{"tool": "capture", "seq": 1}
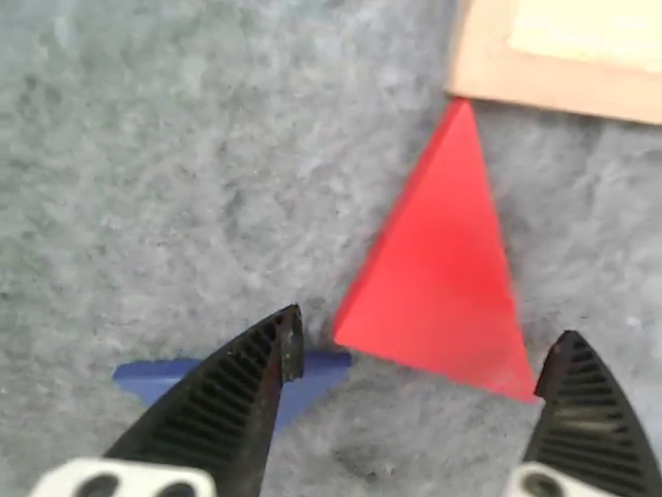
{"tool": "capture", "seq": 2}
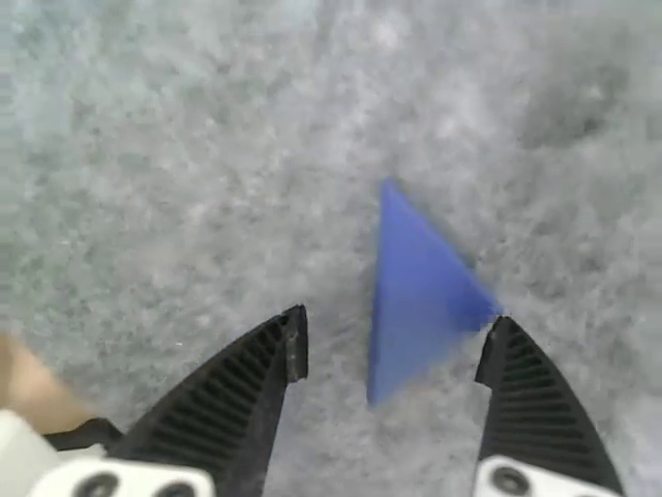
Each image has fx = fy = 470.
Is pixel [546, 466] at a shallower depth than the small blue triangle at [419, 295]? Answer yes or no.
yes
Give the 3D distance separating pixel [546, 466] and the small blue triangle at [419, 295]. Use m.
0.053
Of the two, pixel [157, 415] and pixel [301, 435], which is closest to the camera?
pixel [157, 415]
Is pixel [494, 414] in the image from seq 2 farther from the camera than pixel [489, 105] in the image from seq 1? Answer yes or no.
no
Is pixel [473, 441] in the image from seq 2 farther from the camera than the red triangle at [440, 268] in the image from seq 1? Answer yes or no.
yes
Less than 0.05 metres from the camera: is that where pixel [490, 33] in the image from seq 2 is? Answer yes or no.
no
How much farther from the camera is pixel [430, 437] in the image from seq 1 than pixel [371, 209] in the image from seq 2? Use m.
0.040
